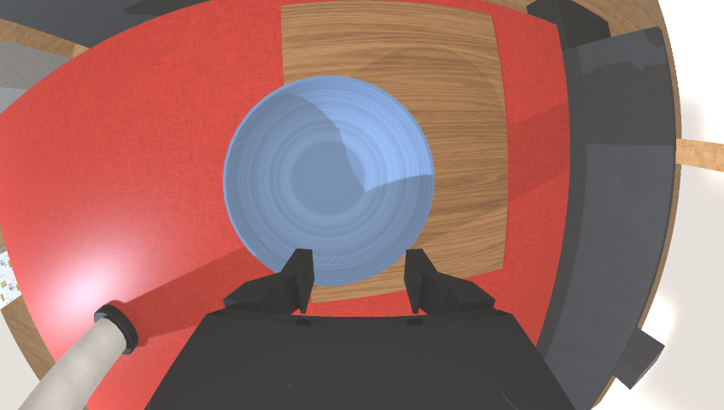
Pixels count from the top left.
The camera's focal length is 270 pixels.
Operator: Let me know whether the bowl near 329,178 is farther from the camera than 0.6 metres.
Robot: No
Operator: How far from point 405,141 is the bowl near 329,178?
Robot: Roughly 0.09 metres.
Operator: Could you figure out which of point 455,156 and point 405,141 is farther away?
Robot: Point 455,156 is the farther one.
